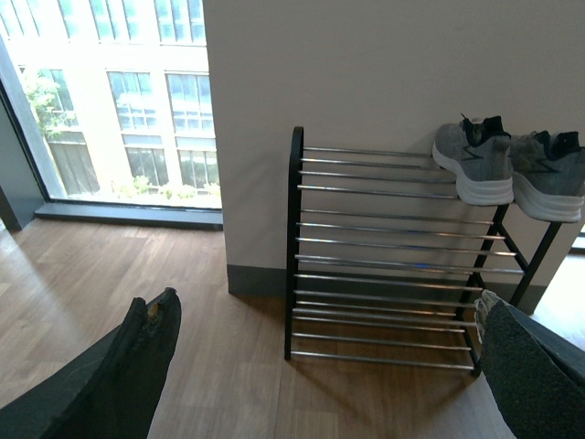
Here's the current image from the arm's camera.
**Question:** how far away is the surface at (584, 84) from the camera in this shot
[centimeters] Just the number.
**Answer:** 65.3

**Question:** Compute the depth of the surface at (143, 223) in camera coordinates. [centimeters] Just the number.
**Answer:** 138.9

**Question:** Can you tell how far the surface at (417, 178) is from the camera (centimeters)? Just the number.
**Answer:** 73.7

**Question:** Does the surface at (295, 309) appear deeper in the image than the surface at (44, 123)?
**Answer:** nope

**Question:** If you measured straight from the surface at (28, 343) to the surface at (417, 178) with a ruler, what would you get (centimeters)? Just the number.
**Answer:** 105.2

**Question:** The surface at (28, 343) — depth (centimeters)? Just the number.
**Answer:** 95.2

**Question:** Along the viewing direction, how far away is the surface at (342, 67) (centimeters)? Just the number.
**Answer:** 65.8

